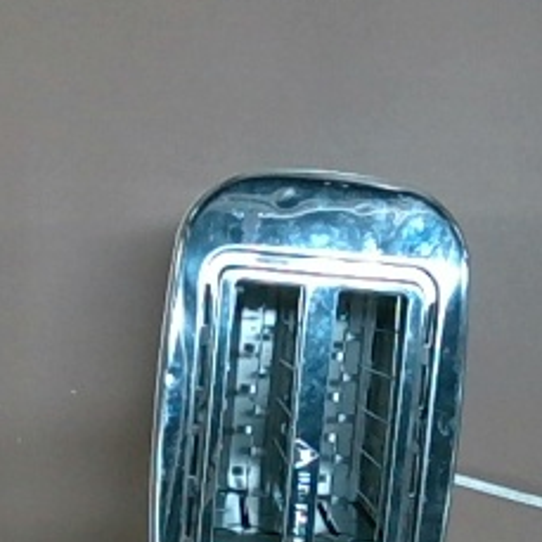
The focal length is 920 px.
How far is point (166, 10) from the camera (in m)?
0.619
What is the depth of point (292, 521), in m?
0.467
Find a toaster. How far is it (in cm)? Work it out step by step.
Pixel: (313, 417)
Edges: (157, 403), (459, 428)
Size in pixels = √((459 − 157)² + (428 − 403)²) = 303 px
Physical size ≈ 15.4 cm
Depth = focal length × physical size ÷ size in pixels = 920 × 15.4 ÷ 303 = 46.8 cm
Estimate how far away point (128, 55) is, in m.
0.620
